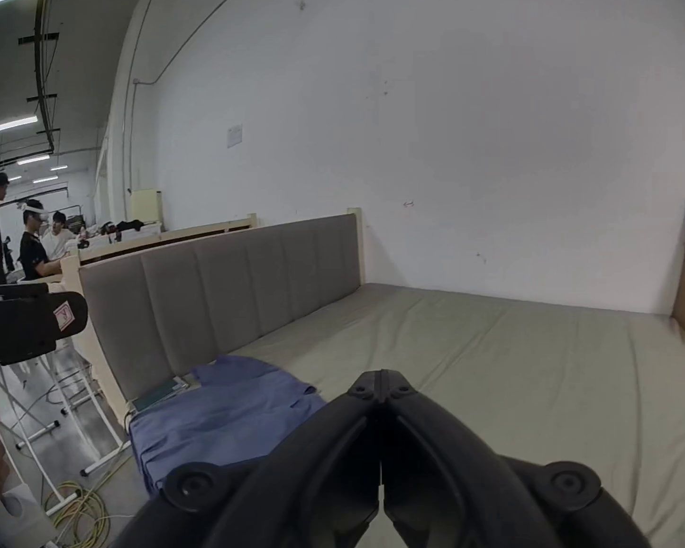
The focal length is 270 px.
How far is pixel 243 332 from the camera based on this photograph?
814mm

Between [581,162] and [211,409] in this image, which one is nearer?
[211,409]

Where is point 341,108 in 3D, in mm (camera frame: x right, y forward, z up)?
(-29, 1204, 835)

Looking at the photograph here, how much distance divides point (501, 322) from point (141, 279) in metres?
1.057

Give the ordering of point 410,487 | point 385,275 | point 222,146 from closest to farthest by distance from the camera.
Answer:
point 410,487
point 385,275
point 222,146

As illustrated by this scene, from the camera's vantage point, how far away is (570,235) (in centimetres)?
75.7

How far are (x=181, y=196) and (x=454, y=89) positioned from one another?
2.828 metres

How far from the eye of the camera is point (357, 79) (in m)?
1.105

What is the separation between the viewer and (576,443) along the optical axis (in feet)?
0.952

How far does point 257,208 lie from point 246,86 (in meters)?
0.927

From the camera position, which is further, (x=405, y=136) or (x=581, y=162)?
(x=405, y=136)

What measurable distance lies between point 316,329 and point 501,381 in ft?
1.939

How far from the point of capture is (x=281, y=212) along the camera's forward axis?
5.362 ft

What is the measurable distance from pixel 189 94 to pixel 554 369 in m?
3.466

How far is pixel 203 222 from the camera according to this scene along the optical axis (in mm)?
2346

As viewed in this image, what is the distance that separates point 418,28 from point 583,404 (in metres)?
1.497

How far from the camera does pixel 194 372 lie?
655 mm

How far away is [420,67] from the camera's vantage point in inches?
35.97

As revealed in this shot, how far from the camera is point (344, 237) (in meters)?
1.191

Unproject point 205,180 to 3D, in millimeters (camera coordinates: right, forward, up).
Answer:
(-1257, 2159, 814)

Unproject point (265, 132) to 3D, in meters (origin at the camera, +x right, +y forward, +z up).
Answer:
(-0.525, 1.557, 0.907)

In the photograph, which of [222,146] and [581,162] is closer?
[581,162]

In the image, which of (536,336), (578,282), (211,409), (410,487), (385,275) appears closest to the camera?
(410,487)
